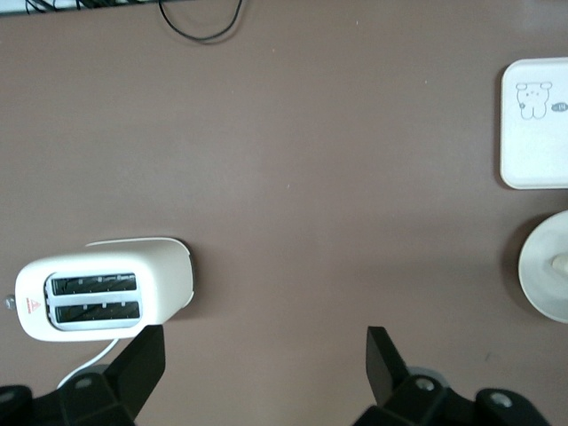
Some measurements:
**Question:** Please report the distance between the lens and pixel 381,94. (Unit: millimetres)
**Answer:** 612 mm.

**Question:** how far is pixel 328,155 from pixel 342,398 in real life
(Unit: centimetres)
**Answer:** 45.7 cm.

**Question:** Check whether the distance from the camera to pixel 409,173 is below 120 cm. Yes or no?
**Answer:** Yes.

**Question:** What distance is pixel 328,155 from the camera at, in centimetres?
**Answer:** 62.3 cm.

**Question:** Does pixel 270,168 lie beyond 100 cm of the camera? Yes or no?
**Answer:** No.

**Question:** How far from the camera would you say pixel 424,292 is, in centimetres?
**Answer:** 62.8 cm.

